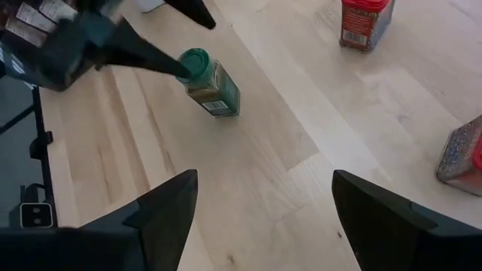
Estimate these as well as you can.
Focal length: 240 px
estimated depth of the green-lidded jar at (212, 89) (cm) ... 28
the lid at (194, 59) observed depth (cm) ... 27
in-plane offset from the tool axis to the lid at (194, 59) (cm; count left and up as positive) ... (+6, +4)
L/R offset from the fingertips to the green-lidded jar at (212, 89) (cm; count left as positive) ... +4
